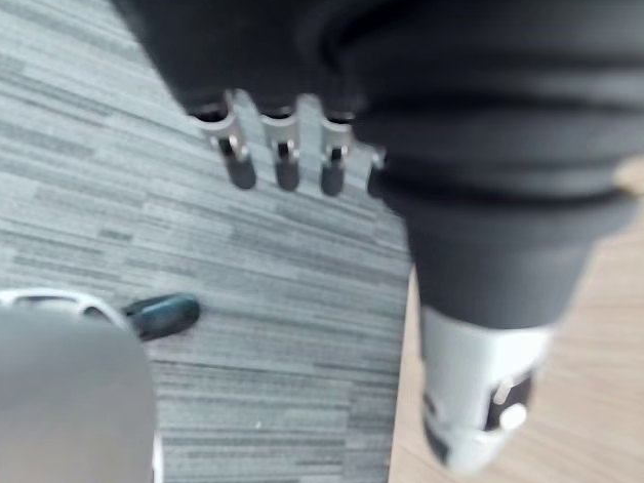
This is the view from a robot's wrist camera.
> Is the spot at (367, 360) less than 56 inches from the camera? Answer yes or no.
yes
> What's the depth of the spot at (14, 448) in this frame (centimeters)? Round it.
Looks like 10 centimeters.
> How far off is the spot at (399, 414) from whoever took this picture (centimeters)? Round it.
Depth: 66 centimeters.
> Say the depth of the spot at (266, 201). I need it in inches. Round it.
Estimated at 25 inches.
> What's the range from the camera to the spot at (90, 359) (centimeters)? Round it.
That's 14 centimeters.
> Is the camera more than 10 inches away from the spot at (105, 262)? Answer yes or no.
yes
